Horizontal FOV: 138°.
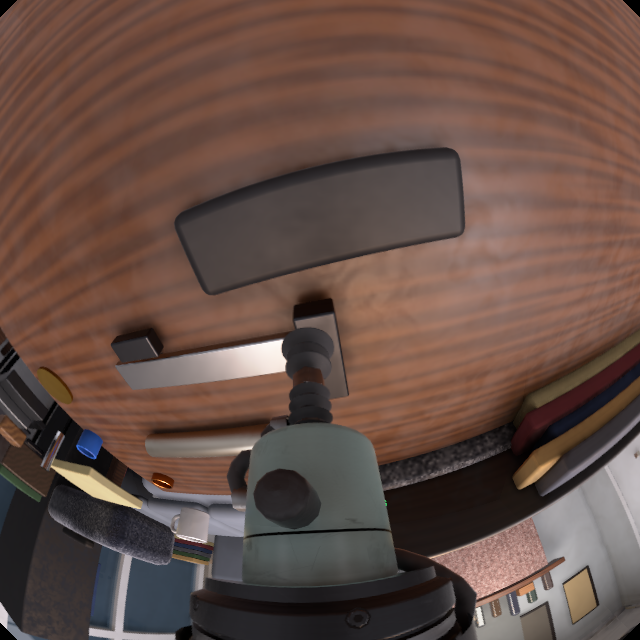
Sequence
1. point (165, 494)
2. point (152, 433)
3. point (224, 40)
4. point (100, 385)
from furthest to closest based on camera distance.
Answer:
point (165, 494), point (152, 433), point (100, 385), point (224, 40)

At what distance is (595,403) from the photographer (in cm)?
22.8

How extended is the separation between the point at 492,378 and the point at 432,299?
0.154 meters

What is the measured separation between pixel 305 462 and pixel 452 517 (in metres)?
0.357

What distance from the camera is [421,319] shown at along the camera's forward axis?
204 millimetres

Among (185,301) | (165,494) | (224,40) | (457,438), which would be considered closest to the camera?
(224,40)

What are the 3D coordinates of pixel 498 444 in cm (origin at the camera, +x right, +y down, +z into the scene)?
(27.3, 19.0, 31.1)

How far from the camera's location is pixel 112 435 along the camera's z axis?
295 millimetres

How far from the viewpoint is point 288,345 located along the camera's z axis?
0.119 metres

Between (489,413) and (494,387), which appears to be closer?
(494,387)

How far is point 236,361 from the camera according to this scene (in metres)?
0.205

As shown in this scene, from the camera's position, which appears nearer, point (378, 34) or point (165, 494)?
point (378, 34)

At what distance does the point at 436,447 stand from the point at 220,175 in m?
0.415

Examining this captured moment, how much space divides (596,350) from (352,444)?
491mm

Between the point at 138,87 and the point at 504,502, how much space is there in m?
0.567

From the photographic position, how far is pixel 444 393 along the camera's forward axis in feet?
0.861

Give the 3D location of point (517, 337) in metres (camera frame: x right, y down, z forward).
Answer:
(0.208, 0.018, 0.226)

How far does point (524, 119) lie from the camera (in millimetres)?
112

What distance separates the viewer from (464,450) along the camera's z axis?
0.326m

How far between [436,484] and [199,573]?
3.101 metres

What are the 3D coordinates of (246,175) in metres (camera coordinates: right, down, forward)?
(-0.044, -0.086, 0.138)

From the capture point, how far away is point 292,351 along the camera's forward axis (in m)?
0.114

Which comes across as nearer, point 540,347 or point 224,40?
point 224,40
